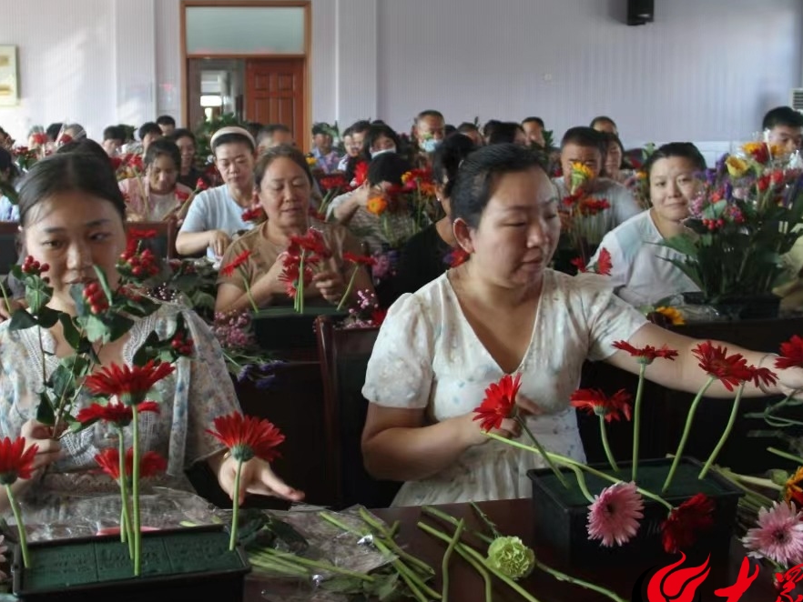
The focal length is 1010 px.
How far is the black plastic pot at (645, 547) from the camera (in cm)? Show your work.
Opposite edges: (533, 515), (736, 511)
Real size ~ 23.2 cm
Apparent size = sqrt((736 - 533)**2 + (515 - 511)**2) = 203 px
Depth = focal length * real size / apparent size = 1010 * 23.2 / 203 = 115.4 cm
